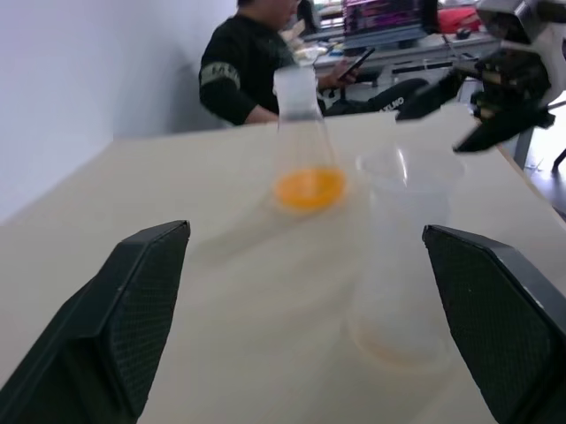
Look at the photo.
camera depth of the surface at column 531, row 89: 11.4 in
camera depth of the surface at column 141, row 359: 2.7 in
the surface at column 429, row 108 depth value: 13.6 in
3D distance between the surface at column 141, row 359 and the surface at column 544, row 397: 2.9 in
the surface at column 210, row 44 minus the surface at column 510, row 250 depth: 35.8 in
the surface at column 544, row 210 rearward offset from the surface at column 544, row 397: 12.6 in
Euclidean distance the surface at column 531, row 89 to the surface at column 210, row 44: 35.1 in
